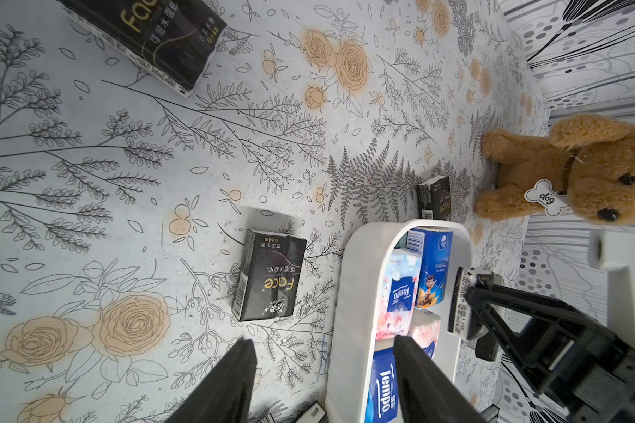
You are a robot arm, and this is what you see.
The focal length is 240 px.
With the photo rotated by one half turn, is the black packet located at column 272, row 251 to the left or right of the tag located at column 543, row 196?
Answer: right
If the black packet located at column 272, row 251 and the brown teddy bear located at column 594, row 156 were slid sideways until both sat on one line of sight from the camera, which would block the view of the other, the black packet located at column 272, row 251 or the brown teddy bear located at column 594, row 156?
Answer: the black packet
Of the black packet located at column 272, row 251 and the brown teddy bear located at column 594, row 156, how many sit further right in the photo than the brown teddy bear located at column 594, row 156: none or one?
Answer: none
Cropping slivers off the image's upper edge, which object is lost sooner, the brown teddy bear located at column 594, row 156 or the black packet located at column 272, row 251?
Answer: the brown teddy bear
